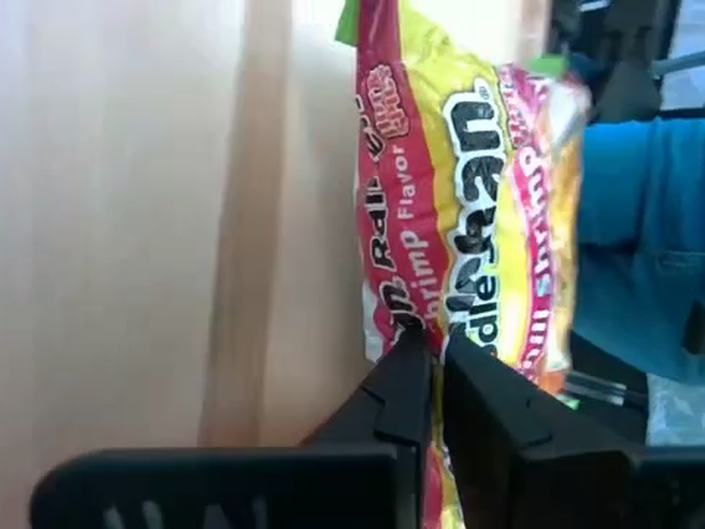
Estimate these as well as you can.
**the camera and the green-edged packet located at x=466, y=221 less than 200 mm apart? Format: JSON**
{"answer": true}

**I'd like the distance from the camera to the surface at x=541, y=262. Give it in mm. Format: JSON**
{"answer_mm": 105}

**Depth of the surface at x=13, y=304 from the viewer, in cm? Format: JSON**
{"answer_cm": 7.5}

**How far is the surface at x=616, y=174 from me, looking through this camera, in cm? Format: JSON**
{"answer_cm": 55.5}

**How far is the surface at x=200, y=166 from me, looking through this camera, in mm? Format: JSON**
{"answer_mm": 94}

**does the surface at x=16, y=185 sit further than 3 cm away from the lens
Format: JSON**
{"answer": true}

